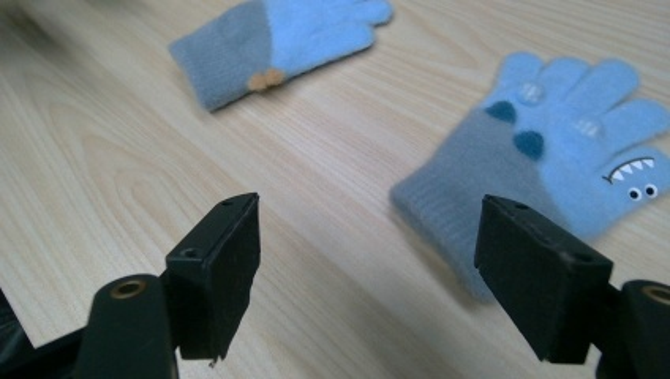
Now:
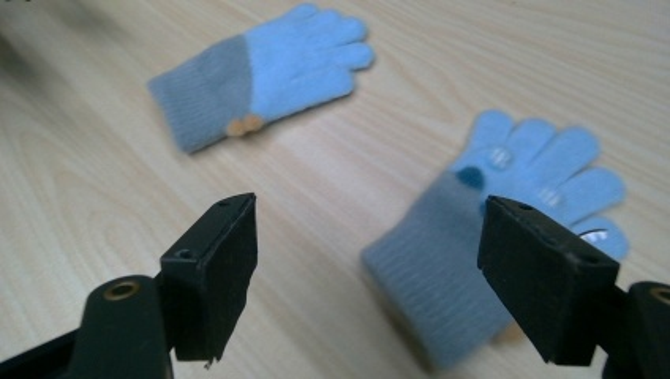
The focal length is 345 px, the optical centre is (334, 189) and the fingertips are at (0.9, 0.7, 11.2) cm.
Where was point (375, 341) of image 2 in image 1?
[408, 278]
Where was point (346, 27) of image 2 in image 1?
out of view
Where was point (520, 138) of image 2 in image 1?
[551, 75]
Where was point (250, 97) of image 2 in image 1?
[270, 53]
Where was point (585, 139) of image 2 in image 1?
[622, 72]
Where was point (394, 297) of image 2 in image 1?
[427, 228]
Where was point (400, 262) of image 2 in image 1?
[433, 194]
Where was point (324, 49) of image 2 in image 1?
[342, 7]
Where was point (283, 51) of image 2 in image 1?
[301, 10]
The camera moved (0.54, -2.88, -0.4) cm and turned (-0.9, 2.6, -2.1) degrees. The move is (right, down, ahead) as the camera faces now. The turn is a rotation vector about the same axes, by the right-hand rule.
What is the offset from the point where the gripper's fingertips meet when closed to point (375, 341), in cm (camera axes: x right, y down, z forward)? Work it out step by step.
Match in image 1: (408, 278)
Lens distortion: small
With the camera's turn undone = (408, 278) rotated by (0.9, -2.6, 2.1) degrees = (388, 274)
Shift in y = 274 − 341 = -67 px
Pixels from centre = 274 − 189 = 85 px
Depth = (focal length × move down − pixels from centre × move ahead) / shift = (345 × (-2.88) − 85 × (-0.4)) / (-67) = (-993.6 − (-34)) / (-67) = -959.6 / (-67) = 14.3 cm
Right of the camera = (x − centre x) × depth / focal length = (375 − 334) × 14.3 / 345 = 1.7 cm
Down from the camera = (y − centre y) × depth / focal length = (341 − 189) × 14.3 / 345 = 6.3 cm
Offset = (right, down, depth) − fingertips = (1.7, 6.3, 14.3) − (0.9, 0.7, 11.2) = (0.8, 5.6, 3.1) cm
Between the fingers? no
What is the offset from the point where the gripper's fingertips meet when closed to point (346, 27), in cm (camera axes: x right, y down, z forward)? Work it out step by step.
Match in image 1: out of view, so can't triangulate
Estimated depth ≈ 21.9 cm
Right of the camera = (x − centre x) × depth / focal length = (346 − 334) × 21.9 / 345 = 0.8 cm
Down from the camera = (y − centre y) × depth / focal length = (27 − 189) × 21.9 / 345 = -10.3 cm
Offset = (right, down, depth) − fingertips = (0.8, -10.3, 21.9) − (0.9, 0.7, 11.2) = (-0.1, -11.0, 10.7) cm
Between the fingers? no
